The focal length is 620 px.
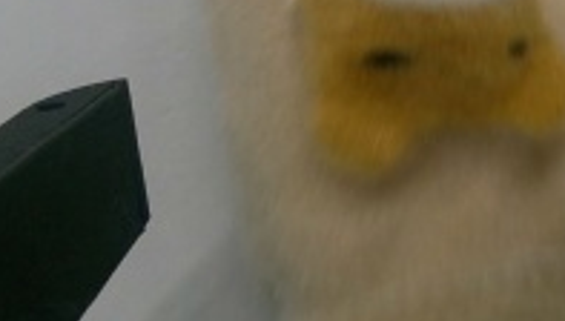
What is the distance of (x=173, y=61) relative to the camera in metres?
0.153

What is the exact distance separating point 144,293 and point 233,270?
1.8 cm

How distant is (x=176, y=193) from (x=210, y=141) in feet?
0.044

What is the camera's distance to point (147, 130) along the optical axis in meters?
0.148

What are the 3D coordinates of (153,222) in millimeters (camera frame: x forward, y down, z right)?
(142, 13, -27)

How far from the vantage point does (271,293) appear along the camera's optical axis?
0.425ft

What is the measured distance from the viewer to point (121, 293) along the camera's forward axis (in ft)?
0.452

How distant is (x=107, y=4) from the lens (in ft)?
0.524

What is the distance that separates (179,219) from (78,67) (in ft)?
0.146

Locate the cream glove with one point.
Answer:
(474, 207)

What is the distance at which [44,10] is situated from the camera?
16.1 cm

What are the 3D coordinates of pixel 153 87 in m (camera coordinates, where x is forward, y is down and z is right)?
(0.152, -0.017, -0.029)

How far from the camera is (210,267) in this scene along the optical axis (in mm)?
137

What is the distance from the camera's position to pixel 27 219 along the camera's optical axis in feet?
0.228

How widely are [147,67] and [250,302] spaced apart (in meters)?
0.060
